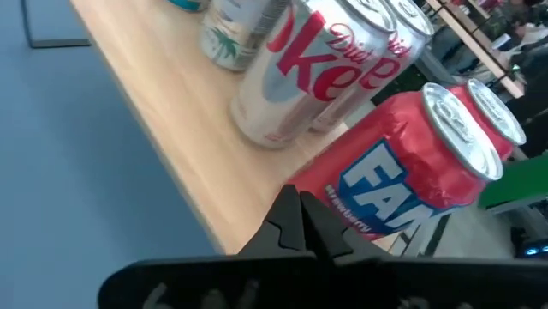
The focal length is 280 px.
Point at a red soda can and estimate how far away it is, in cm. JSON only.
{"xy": [409, 166], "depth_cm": 12.6}
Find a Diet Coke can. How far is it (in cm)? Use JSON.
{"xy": [326, 44], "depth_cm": 14.9}
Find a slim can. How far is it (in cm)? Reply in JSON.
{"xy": [238, 20], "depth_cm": 21.1}
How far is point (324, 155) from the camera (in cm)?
16.6
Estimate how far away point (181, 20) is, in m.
0.252
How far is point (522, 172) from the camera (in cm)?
178.1
